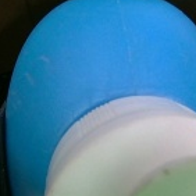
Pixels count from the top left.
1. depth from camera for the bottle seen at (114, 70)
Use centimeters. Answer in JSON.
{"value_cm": 7.5}
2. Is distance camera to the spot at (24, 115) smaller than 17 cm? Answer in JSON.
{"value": true}
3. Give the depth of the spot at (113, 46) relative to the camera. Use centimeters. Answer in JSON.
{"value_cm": 7.7}
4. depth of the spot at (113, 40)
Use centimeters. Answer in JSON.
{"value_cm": 7.8}
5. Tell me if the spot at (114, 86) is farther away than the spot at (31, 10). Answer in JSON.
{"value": false}
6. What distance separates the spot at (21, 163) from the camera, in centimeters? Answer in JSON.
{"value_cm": 8.0}
